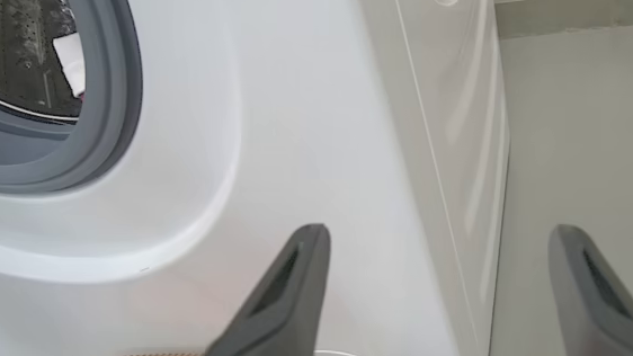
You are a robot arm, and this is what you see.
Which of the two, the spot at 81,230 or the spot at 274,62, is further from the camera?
The spot at 81,230, it's more distant.
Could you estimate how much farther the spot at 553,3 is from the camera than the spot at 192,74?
Close to 60.2 centimetres.
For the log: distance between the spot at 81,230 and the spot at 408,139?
28.9 centimetres
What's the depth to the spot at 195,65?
Close to 32.2 centimetres.
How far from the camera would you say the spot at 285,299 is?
Roughly 8.6 centimetres.
